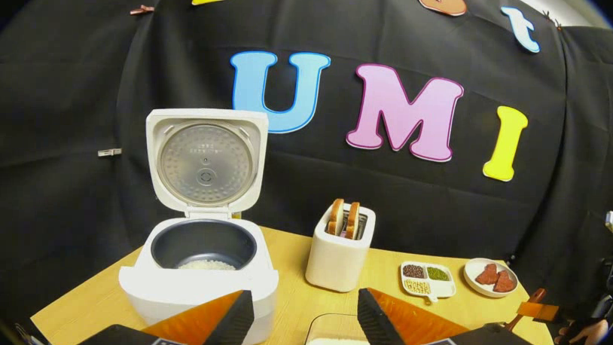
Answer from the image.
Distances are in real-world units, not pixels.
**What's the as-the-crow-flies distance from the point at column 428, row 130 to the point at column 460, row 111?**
0.143m

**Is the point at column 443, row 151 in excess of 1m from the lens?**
no

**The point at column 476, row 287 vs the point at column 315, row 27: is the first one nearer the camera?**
yes

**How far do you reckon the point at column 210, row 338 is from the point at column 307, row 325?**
0.397m

